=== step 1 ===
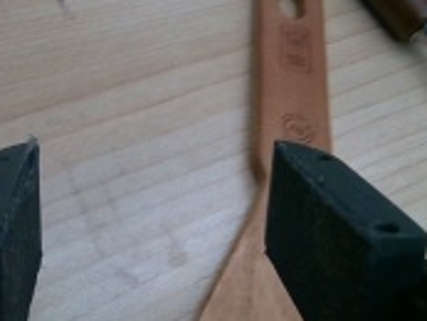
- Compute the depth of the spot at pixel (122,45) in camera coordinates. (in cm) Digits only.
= 18.7
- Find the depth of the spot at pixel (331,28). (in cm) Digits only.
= 21.9
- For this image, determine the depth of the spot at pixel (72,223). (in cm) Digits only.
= 15.2
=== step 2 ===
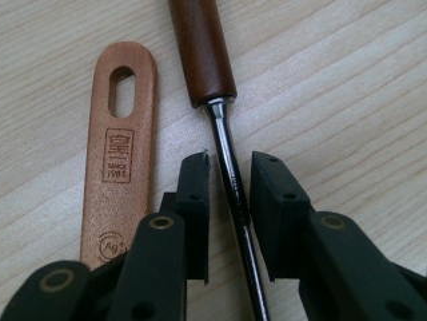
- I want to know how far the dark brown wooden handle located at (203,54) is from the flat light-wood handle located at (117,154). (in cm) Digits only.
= 4.8
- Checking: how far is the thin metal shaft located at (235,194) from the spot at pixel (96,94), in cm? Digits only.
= 6.5
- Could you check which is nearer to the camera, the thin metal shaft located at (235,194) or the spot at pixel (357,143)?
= thin metal shaft located at (235,194)
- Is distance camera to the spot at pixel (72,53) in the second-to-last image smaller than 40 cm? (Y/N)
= Y
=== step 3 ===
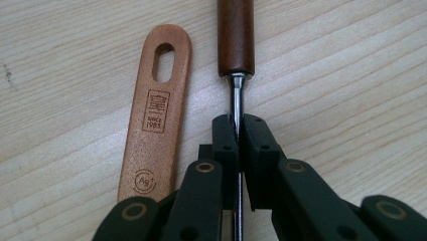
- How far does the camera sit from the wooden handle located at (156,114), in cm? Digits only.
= 10.5
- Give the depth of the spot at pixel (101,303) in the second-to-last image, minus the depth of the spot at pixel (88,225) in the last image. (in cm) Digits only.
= -5.2
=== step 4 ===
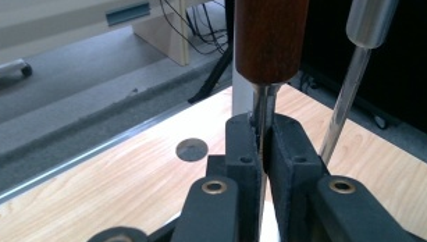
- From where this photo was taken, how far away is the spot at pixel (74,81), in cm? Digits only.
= 161.6
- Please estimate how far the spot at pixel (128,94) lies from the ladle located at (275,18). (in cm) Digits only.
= 152.2
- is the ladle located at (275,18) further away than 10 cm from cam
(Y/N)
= N
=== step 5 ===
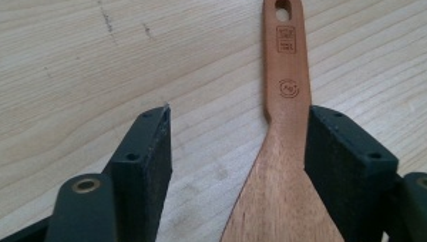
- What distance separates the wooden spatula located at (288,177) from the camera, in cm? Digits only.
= 14.6
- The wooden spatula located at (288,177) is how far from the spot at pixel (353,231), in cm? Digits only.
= 7.2
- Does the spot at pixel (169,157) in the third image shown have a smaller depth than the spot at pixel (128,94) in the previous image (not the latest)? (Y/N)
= Y
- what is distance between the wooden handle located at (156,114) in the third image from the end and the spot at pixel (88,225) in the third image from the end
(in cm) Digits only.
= 6.8
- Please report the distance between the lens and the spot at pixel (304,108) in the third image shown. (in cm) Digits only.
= 11.4
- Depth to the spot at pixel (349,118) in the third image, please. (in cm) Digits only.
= 11.3
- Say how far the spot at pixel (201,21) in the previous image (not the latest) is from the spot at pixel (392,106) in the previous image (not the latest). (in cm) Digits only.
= 120.2
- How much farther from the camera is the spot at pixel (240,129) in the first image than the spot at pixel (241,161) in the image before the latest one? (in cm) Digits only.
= 10.6
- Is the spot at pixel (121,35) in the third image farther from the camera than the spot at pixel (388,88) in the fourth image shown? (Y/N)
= N
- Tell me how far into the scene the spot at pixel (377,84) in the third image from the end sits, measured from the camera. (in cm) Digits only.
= 11.4
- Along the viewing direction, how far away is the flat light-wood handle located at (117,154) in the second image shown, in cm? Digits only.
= 10.6
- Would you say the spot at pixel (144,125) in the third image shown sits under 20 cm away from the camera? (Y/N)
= Y
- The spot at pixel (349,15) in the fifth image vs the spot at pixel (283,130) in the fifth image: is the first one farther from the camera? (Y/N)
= Y
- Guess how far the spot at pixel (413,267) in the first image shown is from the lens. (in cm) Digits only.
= 7.8
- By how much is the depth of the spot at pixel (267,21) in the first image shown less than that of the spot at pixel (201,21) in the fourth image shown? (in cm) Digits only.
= 166.6
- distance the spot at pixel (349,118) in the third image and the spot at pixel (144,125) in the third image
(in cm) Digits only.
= 10.5
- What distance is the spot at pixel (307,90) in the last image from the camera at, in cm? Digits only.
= 16.5
